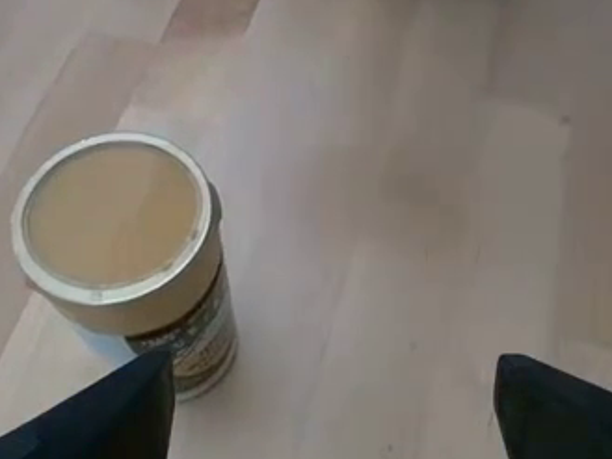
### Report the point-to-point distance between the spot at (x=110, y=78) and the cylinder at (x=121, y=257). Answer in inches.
8.1 in

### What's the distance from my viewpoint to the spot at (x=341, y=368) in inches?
10.3 in

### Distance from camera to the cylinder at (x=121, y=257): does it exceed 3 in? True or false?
true

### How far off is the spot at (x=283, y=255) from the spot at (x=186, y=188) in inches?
4.6 in

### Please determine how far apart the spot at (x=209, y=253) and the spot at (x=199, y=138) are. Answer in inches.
6.3 in

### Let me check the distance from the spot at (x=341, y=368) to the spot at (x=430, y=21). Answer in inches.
8.7 in

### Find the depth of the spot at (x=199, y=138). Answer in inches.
12.7 in

